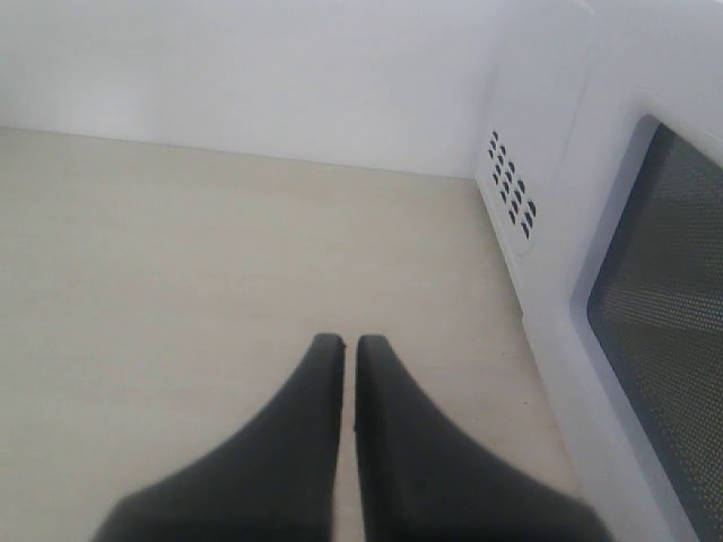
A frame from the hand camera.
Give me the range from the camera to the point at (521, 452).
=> 341 millimetres
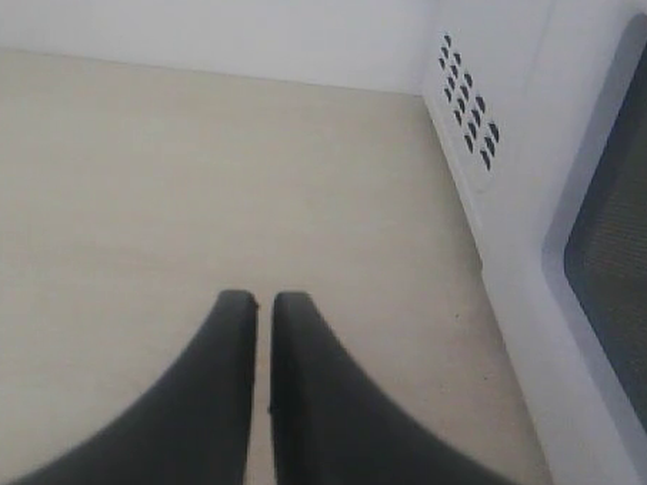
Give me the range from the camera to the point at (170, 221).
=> 464 millimetres
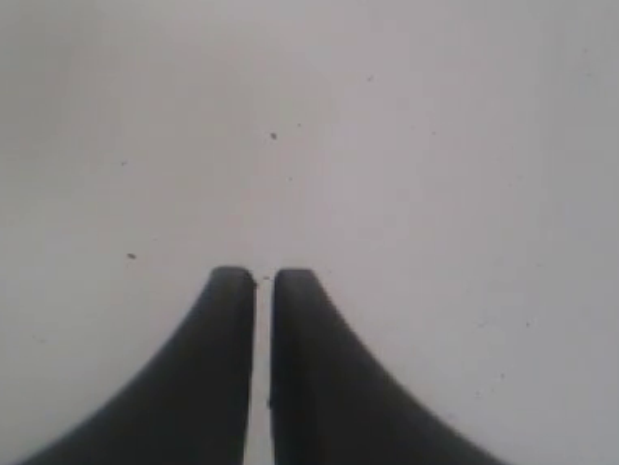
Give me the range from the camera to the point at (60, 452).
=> 68 millimetres
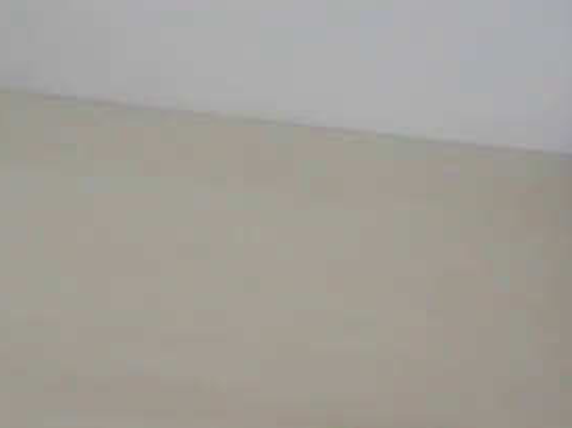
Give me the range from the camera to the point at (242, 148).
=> 654 millimetres
